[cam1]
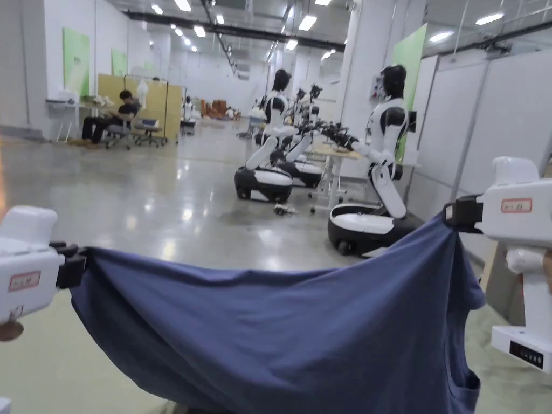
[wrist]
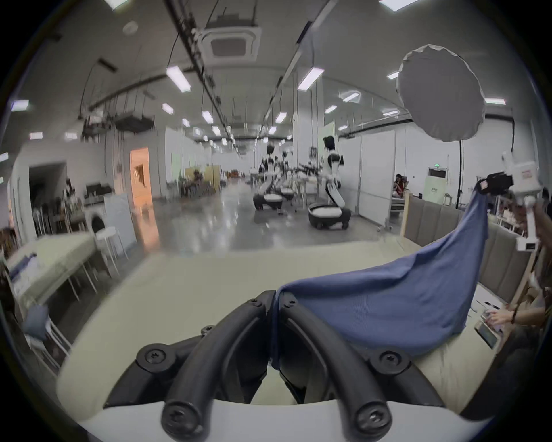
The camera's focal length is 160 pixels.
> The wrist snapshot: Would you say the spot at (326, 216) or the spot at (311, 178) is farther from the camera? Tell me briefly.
It's the spot at (311, 178).
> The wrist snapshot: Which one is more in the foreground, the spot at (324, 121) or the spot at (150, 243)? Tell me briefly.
The spot at (150, 243) sits closer.
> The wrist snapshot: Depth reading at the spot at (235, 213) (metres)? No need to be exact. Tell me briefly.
Looks like 4.0 metres.
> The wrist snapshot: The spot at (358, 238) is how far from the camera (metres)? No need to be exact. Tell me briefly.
The spot at (358, 238) sits about 2.4 metres away.
